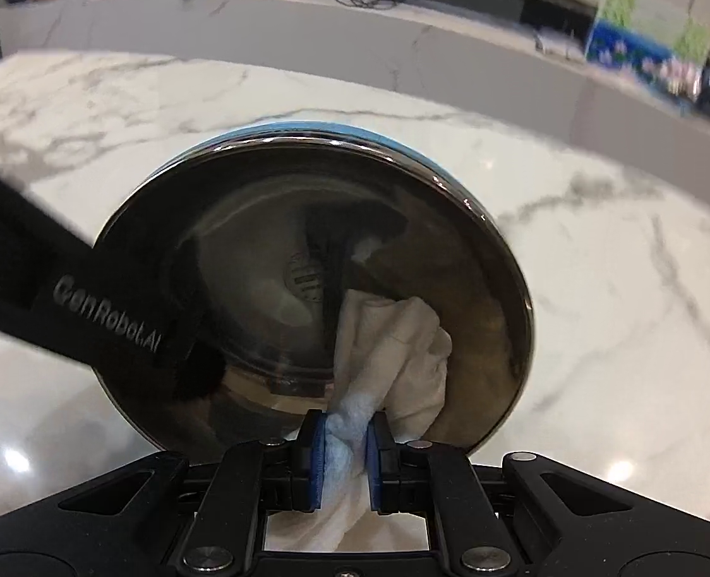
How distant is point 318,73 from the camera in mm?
1380

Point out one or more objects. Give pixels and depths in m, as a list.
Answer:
- cloth (391,346): 0.136 m

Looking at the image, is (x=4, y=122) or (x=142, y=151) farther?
(x=4, y=122)

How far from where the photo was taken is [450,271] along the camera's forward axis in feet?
0.422

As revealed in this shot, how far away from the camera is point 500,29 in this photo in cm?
129.8

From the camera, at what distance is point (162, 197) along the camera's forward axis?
112mm

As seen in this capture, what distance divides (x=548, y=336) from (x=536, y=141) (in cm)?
26.0

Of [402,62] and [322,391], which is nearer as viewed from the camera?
[322,391]

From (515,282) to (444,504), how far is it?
0.202 ft

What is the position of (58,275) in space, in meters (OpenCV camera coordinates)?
(-0.049, -0.003, 0.068)

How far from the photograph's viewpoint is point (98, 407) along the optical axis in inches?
7.06

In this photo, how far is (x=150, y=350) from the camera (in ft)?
0.331

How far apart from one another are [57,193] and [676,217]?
20.53 inches

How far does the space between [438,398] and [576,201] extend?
28.2 cm

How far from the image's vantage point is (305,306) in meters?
0.145

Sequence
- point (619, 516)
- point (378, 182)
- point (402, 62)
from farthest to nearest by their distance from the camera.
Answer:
point (402, 62) > point (378, 182) > point (619, 516)

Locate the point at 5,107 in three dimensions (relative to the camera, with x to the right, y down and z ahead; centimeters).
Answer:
(-39.4, -21.2, 39.9)

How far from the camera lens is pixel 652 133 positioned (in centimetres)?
111.0
